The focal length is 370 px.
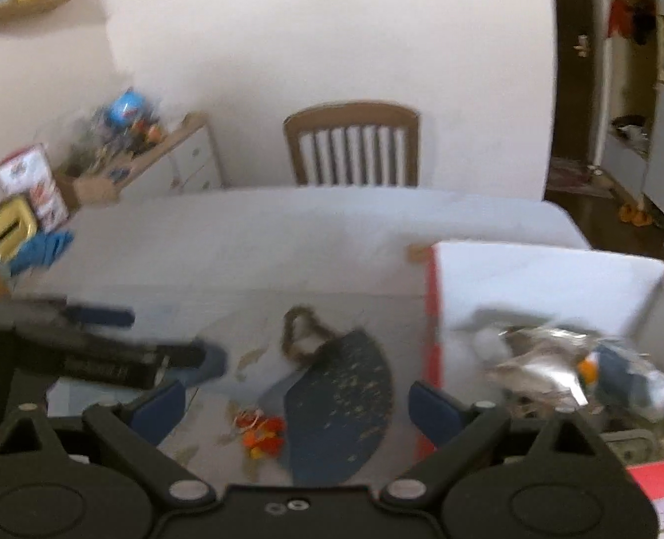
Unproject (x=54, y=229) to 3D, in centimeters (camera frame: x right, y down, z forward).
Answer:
(-71.2, -12.1, 75.2)

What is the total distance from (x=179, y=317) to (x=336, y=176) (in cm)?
99.4

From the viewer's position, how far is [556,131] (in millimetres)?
2469

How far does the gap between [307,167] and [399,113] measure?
0.40 meters

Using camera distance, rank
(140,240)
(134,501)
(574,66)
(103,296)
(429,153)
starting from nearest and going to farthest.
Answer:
(134,501) → (103,296) → (140,240) → (429,153) → (574,66)

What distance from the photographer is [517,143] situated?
3.933ft

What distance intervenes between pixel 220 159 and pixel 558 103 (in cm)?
261.6

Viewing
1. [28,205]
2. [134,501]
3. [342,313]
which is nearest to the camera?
[134,501]

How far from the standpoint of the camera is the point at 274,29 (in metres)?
1.07

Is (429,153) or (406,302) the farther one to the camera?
(429,153)

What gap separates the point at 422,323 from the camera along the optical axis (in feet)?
1.31

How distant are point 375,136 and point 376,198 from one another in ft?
2.22

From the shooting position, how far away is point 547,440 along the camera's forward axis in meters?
0.07

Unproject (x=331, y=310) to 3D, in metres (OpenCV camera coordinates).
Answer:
(0.000, 0.048, 0.431)

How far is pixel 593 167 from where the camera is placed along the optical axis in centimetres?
233.2

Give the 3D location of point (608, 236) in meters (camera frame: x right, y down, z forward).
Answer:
(1.714, -0.241, 1.794)

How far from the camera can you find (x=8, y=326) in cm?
14.0

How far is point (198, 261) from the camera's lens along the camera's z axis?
1.790 ft

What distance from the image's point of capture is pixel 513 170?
4.152ft

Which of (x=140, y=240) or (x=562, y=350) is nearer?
(x=562, y=350)

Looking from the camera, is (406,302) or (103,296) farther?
(103,296)

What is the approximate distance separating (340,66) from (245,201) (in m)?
0.75

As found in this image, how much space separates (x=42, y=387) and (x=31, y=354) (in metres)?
0.06
